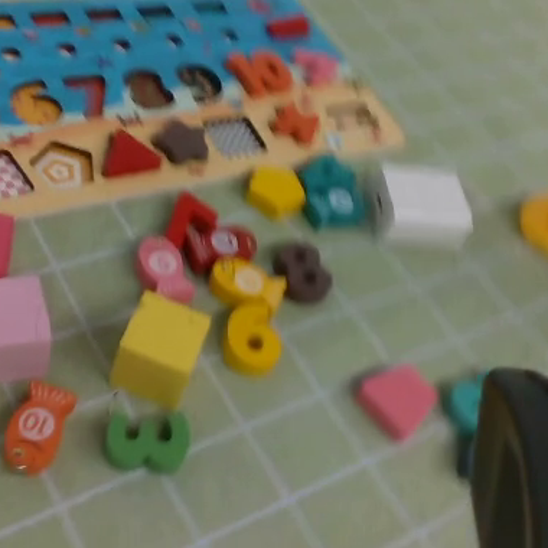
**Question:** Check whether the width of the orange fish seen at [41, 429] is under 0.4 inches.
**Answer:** no

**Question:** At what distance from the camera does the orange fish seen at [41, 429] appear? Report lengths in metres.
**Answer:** 0.377 metres

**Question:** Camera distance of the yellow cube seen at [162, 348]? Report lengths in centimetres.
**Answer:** 39.1 centimetres

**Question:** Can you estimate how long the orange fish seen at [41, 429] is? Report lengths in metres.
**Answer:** 0.040 metres

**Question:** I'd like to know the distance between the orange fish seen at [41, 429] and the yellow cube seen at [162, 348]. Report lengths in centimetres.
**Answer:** 6.2 centimetres

